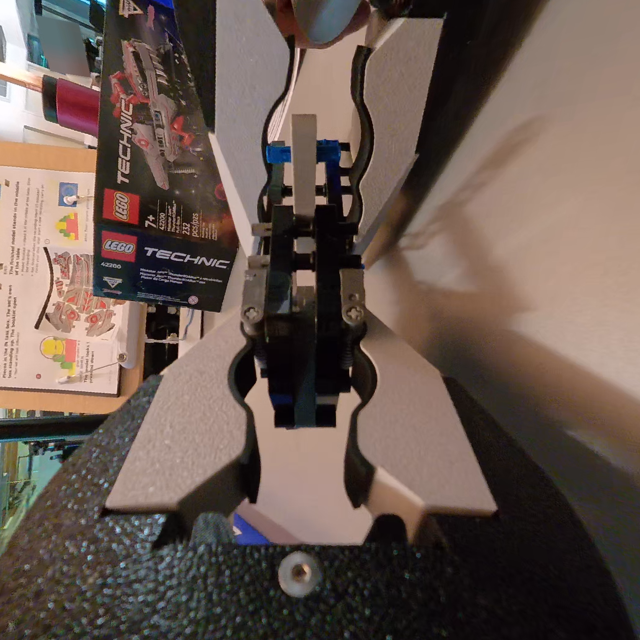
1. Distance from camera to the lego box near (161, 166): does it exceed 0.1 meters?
Yes.
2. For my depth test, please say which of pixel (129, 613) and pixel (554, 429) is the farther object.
Pixel (554, 429).
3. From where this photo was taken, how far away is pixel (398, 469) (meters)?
0.068 meters.
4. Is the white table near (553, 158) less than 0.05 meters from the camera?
No.
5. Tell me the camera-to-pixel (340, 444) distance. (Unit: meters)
0.197 meters.
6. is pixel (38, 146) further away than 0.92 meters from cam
No.
